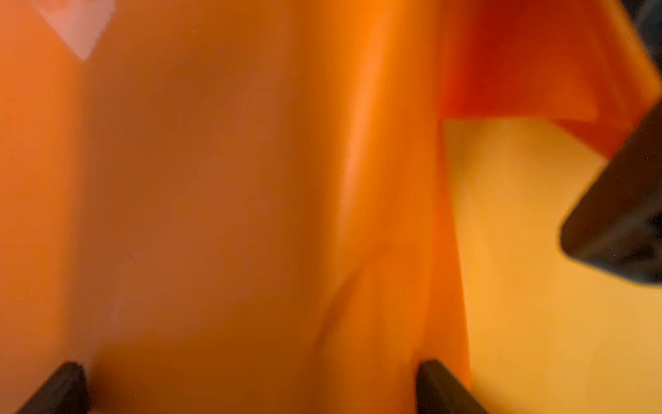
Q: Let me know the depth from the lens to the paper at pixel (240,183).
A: 2.9 in
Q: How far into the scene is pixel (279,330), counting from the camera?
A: 3.0 in
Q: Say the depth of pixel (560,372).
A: 5.2 in
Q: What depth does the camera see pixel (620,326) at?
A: 4.9 in
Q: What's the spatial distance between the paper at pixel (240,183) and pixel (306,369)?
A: 1.2 in
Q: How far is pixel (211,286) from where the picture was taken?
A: 3.1 in
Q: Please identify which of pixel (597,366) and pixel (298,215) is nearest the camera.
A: Pixel (298,215)
